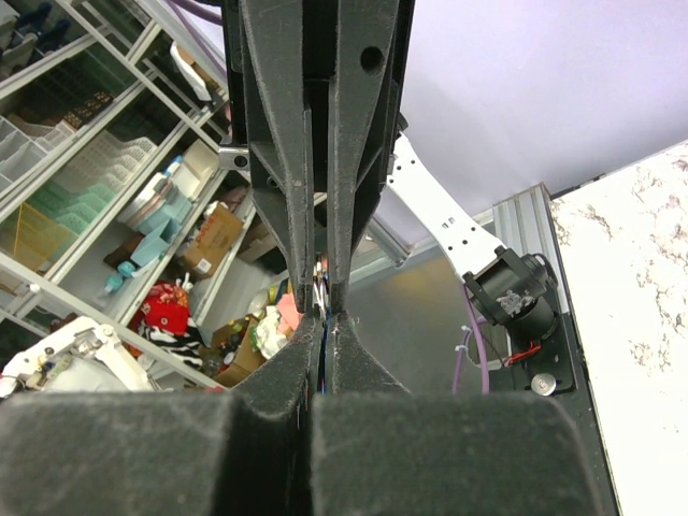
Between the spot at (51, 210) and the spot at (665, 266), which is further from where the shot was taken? I think the spot at (51, 210).
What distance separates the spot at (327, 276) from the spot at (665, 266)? 54.5 centimetres
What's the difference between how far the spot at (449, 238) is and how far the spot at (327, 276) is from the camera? The spot at (449, 238) is 37.1 centimetres farther back.
